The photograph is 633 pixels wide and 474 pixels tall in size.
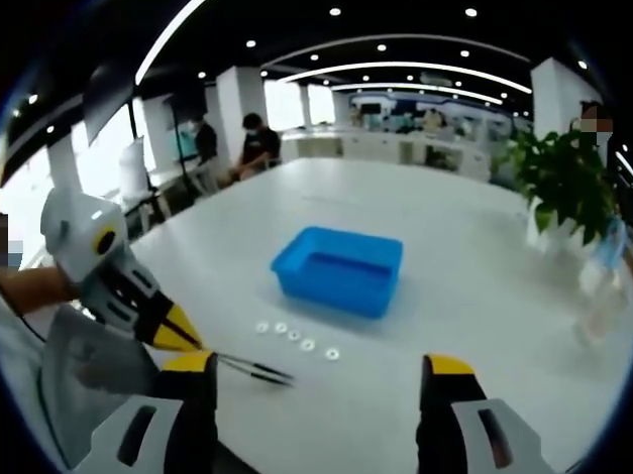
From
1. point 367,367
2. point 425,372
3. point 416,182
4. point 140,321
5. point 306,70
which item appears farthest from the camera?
point 306,70

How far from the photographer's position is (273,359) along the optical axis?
222 millimetres

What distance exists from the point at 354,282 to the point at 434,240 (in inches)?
8.56

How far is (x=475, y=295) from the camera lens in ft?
0.863

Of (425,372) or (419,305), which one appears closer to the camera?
(425,372)

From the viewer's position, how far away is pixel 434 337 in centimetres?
22.1

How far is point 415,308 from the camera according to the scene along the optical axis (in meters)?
0.267

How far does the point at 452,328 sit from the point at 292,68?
500.1 cm

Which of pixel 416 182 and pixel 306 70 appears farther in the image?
pixel 306 70

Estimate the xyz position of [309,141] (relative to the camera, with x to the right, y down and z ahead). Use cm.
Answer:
(-10.9, -147.1, 306.3)

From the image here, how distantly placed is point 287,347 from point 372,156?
261.6 centimetres

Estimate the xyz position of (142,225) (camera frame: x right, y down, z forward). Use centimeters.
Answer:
(-163.6, -14.2, 152.9)

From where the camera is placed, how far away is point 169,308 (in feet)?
0.553

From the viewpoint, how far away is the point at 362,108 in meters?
4.305

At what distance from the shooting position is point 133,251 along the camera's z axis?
50.0 centimetres

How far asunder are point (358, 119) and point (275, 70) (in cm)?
225.0

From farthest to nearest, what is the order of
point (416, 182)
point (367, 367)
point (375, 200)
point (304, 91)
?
point (304, 91) > point (416, 182) > point (375, 200) > point (367, 367)

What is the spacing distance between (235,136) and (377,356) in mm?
3754

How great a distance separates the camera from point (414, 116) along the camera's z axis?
13.497ft

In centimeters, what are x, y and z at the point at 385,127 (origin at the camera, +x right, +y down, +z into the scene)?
(164.7, -268.4, 452.5)

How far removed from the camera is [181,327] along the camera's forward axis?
0.166 meters

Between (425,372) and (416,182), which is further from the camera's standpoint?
(416,182)

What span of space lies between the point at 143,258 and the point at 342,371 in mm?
581
